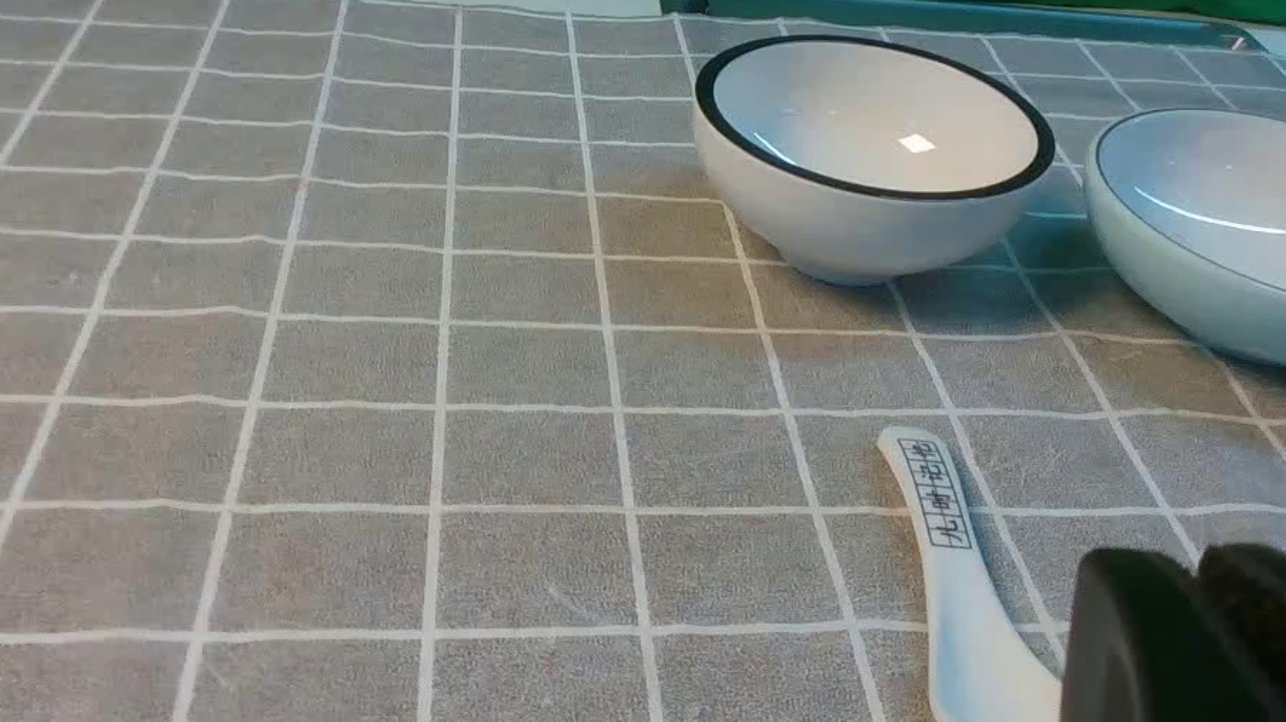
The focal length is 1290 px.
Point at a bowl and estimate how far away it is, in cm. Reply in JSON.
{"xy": [875, 149], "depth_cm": 44.7}
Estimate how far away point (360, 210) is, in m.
0.423
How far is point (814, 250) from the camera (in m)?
0.391
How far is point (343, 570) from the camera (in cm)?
29.6
